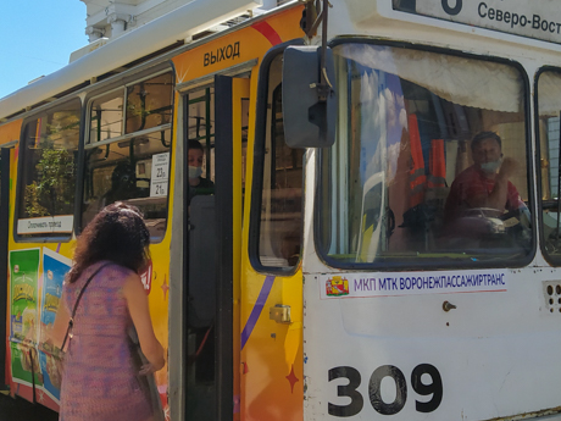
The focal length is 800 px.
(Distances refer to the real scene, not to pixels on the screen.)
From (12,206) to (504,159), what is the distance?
455cm

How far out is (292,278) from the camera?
355 centimetres

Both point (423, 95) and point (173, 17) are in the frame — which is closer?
point (423, 95)

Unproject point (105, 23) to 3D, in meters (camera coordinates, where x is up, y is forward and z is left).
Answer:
(13.40, 57.30, 12.58)

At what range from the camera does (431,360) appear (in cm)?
349

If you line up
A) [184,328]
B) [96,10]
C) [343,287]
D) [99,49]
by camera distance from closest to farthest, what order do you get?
[343,287] → [184,328] → [99,49] → [96,10]

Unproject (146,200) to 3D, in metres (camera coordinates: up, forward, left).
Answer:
(0.06, 4.82, 0.81)

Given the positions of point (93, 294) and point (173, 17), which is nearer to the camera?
point (93, 294)

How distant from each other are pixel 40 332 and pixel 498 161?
3936 mm

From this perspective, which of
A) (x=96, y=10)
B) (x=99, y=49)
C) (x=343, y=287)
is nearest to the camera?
(x=343, y=287)

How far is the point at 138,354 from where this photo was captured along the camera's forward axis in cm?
418

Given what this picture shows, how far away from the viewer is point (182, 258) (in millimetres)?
4346

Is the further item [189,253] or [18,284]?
[18,284]

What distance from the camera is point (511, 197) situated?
3950mm

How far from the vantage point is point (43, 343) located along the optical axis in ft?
20.3

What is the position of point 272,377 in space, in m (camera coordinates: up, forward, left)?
(-0.77, 3.67, 0.04)

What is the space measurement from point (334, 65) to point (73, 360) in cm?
194

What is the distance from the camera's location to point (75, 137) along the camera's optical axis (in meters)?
5.94

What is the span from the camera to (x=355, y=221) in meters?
3.53

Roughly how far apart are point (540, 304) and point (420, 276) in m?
0.71

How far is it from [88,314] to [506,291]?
6.65ft

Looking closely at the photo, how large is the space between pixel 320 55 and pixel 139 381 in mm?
1922

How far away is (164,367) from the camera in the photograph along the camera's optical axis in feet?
14.6
